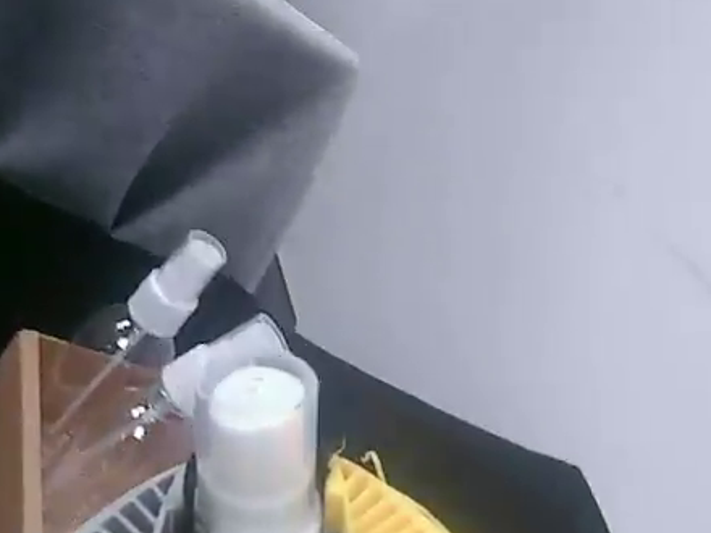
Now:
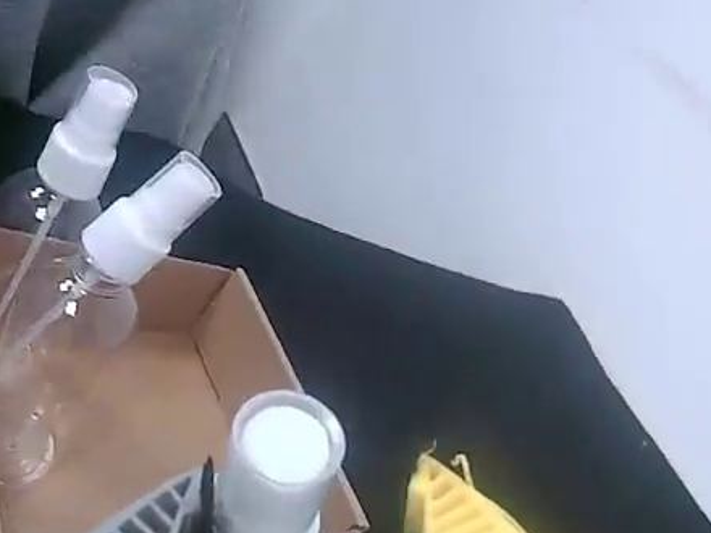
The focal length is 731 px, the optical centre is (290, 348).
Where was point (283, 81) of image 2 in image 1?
[333, 221]
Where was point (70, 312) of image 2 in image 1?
[137, 436]
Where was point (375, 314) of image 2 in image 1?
[398, 459]
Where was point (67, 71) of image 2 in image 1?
[153, 209]
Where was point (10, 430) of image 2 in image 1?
[55, 530]
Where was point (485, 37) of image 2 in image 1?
[526, 211]
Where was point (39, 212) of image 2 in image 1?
[121, 341]
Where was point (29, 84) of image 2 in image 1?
[116, 214]
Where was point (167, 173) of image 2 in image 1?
[246, 329]
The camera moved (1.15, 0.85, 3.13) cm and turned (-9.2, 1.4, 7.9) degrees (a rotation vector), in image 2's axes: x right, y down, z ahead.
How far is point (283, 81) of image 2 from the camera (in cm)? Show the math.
In image 1: (333, 221)
Lens distortion: small
Corrected for the turn = (333, 221) rotated by (9.2, -1.4, -7.9) degrees = (290, 92)
Disparity in y = 92 - 81 = 11 px
Pixels from centre = 92 - 348 = -256 px
Depth = (focal length * move down - pixels from centre * move ahead) / disparity = (731 * 0.85 - (-256) * 3.13) / 11 = (621.35 - (-801.28)) / 11 = 1422.63 / 11 = 129.3 cm
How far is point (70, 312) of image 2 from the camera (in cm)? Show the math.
In image 1: (137, 436)
Lens distortion: small
Corrected for the turn = (137, 436) rotated by (9.2, -1.4, -7.9) degrees = (125, 340)
Disparity in x = 125 - 70 = 55 px
Pixels from centre = 125 - 290 = -165 px
Depth = (focal length * move right - pixels from centre * move ahead) / disparity = (731 * 1.15 - (-165) * 3.13) / 55 = (840.65 - (-516.45)) / 55 = 1357.1 / 55 = 24.7 cm
